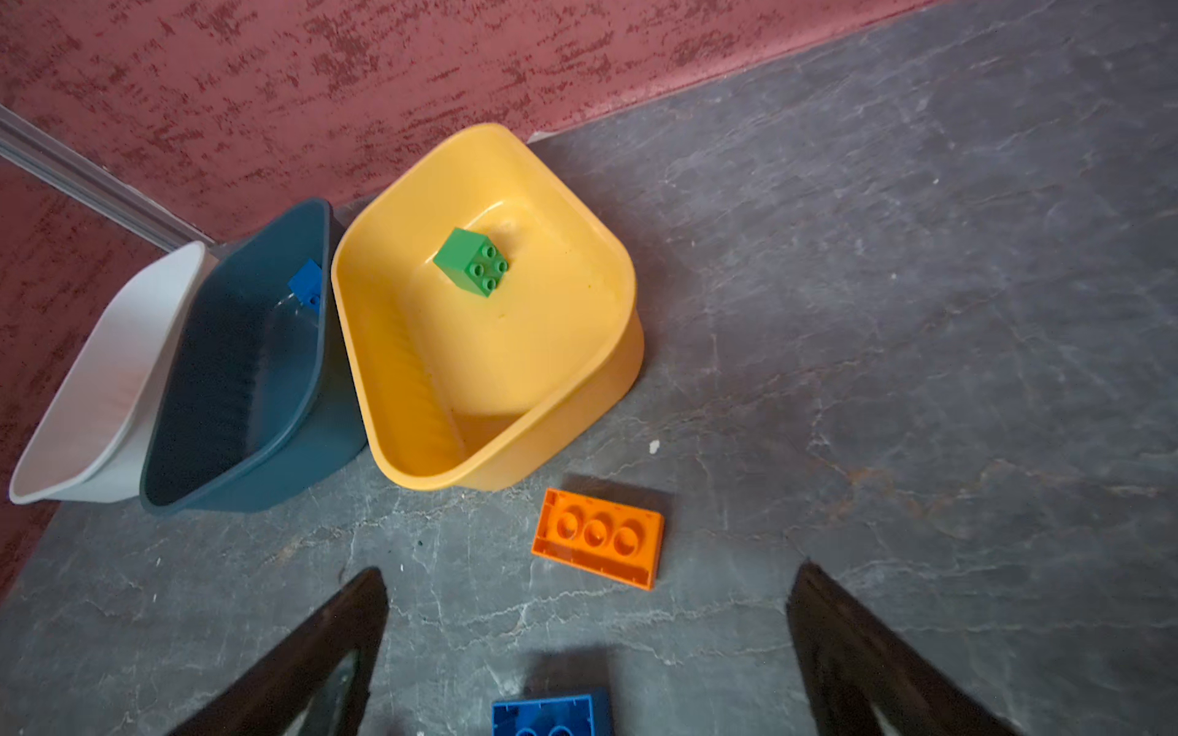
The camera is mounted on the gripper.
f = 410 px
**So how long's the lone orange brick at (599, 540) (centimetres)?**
6.7 cm

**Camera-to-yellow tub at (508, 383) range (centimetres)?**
27.8 cm

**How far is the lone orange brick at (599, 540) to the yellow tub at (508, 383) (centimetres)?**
11.4 cm

